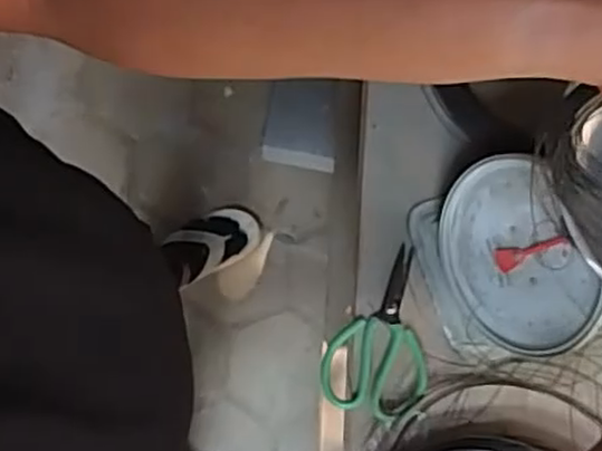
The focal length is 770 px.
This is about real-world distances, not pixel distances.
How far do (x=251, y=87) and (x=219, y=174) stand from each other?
0.19 meters

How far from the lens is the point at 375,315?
796 mm

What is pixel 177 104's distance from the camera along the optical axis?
5.207 feet

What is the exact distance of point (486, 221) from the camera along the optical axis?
749mm

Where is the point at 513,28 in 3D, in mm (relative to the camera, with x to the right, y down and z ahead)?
(81, -75, 296)

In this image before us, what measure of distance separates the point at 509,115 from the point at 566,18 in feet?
1.85

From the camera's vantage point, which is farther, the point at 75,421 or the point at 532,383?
the point at 532,383

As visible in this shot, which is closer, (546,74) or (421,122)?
(546,74)

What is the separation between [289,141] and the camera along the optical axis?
1482 millimetres

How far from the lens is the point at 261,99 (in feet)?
5.08

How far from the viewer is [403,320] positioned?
802 mm

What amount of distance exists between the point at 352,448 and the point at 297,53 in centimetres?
52.5

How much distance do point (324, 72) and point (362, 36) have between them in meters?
0.03

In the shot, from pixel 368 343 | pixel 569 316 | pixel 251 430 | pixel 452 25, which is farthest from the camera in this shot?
pixel 251 430

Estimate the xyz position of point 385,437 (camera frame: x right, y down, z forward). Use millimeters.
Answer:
(84, 209, 760)

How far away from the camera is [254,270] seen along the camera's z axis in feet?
4.90

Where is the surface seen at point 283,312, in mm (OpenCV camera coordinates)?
(-35, 168, 1487)

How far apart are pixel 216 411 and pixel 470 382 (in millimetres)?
773

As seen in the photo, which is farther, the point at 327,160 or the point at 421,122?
the point at 327,160

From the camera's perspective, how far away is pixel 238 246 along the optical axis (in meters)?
1.49

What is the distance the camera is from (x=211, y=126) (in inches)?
62.41

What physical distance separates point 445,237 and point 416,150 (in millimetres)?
119

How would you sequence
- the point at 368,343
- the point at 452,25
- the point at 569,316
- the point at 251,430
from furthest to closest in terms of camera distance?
the point at 251,430
the point at 368,343
the point at 569,316
the point at 452,25
